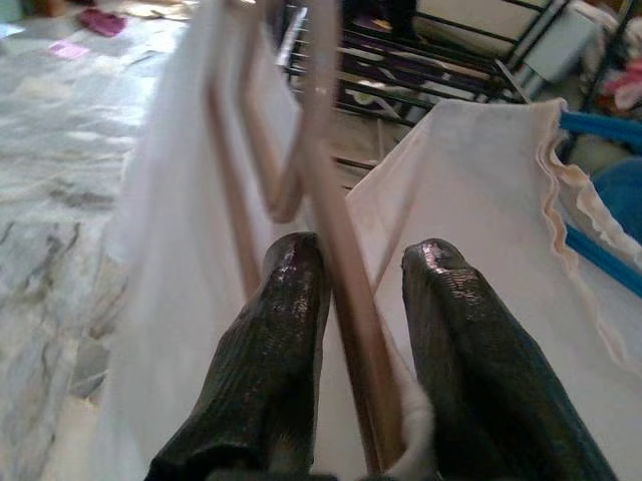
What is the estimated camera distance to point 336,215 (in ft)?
0.297

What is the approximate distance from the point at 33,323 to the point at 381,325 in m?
0.947

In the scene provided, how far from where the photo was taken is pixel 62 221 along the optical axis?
3.259 feet

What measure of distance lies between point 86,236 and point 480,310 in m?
1.090

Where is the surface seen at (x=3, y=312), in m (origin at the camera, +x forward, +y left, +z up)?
(0.806, 0.637, -0.153)

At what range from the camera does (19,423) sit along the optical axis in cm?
68.3

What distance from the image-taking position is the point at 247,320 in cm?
6.5

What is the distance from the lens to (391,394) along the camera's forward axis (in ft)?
0.224

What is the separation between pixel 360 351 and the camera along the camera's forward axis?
0.239ft

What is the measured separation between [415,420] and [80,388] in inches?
33.69

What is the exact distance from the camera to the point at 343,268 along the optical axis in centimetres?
8.4

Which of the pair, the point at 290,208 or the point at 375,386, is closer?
the point at 375,386

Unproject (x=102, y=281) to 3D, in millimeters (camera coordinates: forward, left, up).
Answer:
(906, 492, -101)

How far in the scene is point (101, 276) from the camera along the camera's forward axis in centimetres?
91.4

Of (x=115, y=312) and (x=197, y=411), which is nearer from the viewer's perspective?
(x=197, y=411)

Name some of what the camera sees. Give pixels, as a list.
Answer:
- hanger (337, 231)

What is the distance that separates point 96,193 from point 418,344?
119.4 cm
